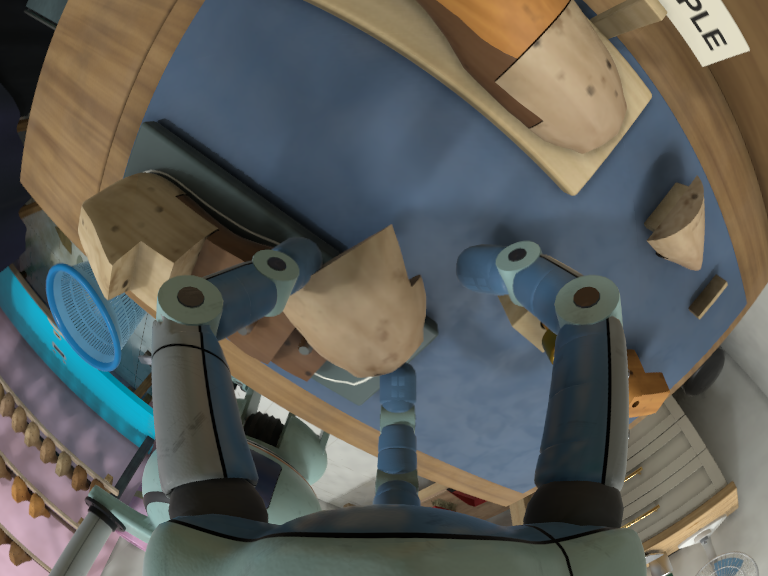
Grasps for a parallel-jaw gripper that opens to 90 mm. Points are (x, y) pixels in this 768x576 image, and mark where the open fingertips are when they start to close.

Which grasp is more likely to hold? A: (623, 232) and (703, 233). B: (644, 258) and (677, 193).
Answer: A

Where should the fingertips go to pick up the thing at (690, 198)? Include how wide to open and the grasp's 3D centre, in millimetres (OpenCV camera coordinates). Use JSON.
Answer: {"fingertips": [[664, 274], [702, 164]], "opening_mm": 81, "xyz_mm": [197, -44, 143]}

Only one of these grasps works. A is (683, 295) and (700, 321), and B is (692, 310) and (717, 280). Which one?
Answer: A

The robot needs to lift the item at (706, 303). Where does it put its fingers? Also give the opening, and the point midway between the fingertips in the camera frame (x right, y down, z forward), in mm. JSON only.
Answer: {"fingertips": [[680, 323], [727, 268]], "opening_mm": 65, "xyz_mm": [257, 6, 169]}

